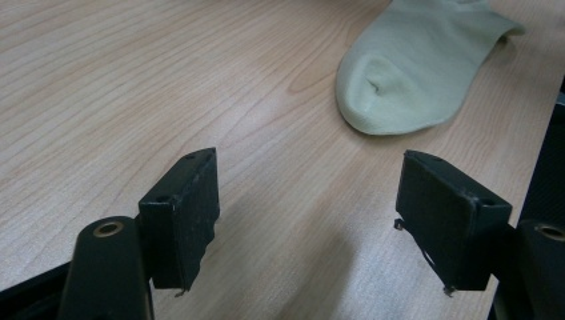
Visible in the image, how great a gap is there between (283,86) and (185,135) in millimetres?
58

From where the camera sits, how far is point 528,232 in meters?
0.062

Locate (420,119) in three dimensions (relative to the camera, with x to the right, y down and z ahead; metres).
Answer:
(0.074, -0.021, 0.154)

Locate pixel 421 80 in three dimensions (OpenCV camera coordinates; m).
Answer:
(0.082, -0.046, 0.167)

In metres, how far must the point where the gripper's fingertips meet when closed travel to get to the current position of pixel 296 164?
0.018

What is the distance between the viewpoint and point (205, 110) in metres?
0.136

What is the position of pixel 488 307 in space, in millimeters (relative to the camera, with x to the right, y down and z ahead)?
(80, 57, 110)

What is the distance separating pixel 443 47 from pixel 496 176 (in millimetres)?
95

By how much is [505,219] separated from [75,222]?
12.9 centimetres

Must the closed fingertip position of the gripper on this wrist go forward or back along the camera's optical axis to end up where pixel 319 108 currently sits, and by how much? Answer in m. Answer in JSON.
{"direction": "forward", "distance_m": 0.037}

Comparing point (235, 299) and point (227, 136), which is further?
point (227, 136)

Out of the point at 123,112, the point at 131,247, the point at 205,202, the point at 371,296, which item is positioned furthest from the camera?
the point at 123,112

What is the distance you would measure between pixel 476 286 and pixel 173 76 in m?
0.144

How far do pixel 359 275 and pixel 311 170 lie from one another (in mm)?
47

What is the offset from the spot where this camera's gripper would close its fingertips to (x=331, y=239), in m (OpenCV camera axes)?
(0.009, 0.025, 0.002)

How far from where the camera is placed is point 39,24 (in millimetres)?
145

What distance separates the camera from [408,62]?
17.4 cm

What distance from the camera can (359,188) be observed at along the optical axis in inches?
5.06

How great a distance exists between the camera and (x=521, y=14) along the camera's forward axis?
25.0cm

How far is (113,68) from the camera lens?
5.48 inches

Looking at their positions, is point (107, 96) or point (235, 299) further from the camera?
point (107, 96)

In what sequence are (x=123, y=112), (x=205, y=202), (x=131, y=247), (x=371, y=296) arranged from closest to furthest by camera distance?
1. (x=131, y=247)
2. (x=205, y=202)
3. (x=371, y=296)
4. (x=123, y=112)

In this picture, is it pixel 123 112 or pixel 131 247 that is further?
pixel 123 112

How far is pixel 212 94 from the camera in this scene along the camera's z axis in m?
0.142

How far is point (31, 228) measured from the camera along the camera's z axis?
0.098m

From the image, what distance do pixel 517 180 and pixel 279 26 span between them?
0.520 ft

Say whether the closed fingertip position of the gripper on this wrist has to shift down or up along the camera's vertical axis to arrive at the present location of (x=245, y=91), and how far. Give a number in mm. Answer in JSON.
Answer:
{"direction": "up", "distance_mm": 41}
